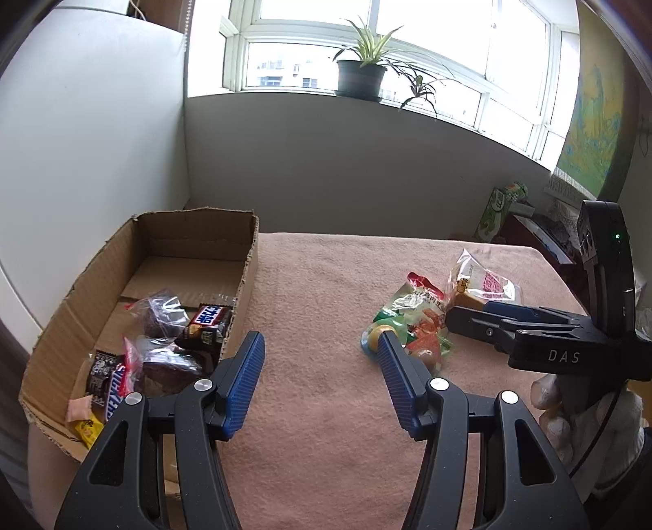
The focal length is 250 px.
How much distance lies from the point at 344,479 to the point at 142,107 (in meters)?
0.611

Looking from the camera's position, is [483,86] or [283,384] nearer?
[283,384]

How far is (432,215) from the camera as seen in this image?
850 millimetres

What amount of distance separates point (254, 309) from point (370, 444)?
15.8 centimetres

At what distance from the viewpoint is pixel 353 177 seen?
28.44 inches

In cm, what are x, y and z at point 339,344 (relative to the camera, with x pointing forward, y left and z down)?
(21.6, -1.6, 6.5)

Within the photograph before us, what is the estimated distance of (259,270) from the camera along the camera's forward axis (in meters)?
0.276

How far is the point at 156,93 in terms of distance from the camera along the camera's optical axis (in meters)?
0.343

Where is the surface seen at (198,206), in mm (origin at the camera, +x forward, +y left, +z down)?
(703, 387, -202)

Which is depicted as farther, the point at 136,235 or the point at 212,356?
the point at 136,235

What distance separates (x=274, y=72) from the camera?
3.416ft

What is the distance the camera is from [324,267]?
11.53 inches

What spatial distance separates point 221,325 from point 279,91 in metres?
0.630

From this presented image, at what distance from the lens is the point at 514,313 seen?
178 millimetres

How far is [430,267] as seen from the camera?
318 millimetres

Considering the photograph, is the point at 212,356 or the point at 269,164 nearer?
the point at 212,356

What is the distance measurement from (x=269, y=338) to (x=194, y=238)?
0.489ft

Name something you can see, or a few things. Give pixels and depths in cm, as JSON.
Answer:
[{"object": "box", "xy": [196, 232], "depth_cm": 25.8}]
